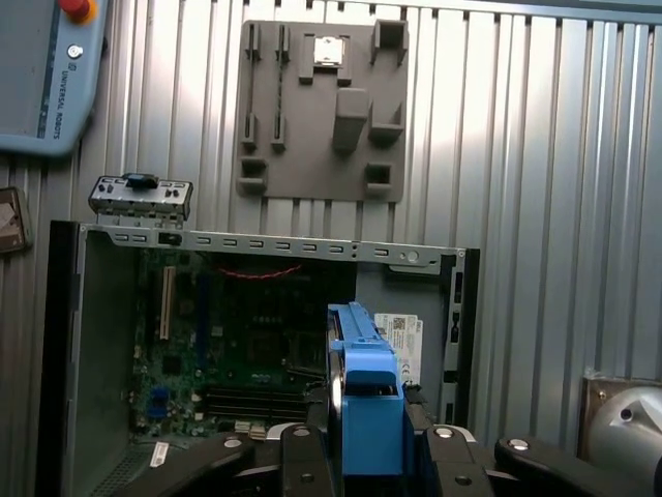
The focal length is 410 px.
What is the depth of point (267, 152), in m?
0.50
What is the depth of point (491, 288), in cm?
51.3
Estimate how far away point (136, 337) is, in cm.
49.1
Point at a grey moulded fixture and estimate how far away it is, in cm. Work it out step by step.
Position in the image: (322, 115)
Edge pixels: (317, 199), (325, 23)
Apparent span = sqrt((325 - 317)**2 + (199 - 23)**2) = 176 px
Actual span ~ 21.6 cm
Distance from the camera = focal length * actual span / apparent span = 410 * 21.6 / 176 = 50.3 cm
